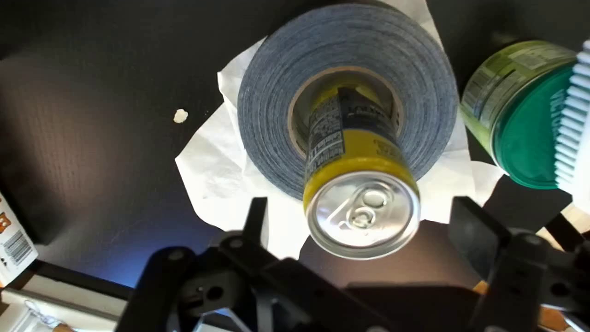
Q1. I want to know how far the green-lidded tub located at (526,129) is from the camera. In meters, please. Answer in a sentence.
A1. The depth of the green-lidded tub located at (526,129) is 0.205 m.

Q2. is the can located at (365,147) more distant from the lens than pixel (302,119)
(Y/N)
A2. N

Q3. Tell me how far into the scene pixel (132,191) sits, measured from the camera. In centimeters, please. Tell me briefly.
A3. The z-distance from the camera to pixel (132,191) is 35.1 cm.

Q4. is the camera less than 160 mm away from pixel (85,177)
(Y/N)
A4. N

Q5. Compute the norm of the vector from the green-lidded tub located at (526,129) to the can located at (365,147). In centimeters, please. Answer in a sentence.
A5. The segment joining the green-lidded tub located at (526,129) and the can located at (365,147) has a length of 11.8 cm.

